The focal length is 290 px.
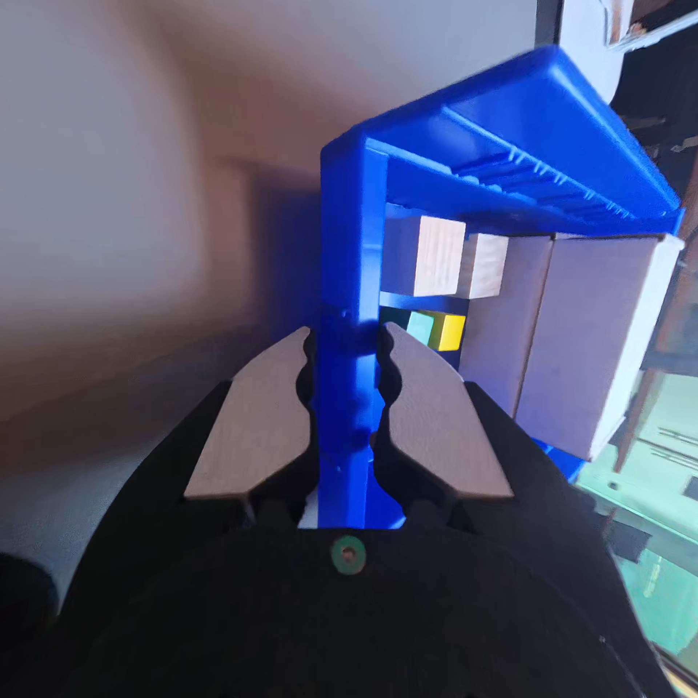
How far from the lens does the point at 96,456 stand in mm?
119

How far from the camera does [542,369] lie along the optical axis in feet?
0.74

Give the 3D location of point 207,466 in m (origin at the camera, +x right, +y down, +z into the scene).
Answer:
(-0.033, 0.027, 0.068)

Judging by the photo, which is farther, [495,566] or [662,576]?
[662,576]

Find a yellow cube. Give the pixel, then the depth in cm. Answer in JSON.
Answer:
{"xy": [451, 332], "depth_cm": 20.7}

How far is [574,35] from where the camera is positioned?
0.819 feet

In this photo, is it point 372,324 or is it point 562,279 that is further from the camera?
point 562,279

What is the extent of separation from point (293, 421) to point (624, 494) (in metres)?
6.52

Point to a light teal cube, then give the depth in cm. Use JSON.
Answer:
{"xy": [419, 327], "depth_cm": 18.3}

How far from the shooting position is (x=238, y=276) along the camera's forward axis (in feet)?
0.45

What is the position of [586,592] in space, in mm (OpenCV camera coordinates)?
(39, 40, 48)

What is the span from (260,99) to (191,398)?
13.3cm

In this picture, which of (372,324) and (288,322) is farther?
(288,322)

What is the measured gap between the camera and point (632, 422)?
1441 millimetres

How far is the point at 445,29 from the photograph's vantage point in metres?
0.17

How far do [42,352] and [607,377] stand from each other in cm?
29.6

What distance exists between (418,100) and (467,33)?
0.17 m

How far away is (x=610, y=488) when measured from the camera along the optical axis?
4.64 meters

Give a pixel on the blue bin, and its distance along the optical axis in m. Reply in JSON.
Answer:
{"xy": [529, 124], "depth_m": 0.091}

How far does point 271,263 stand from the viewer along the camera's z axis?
0.14m
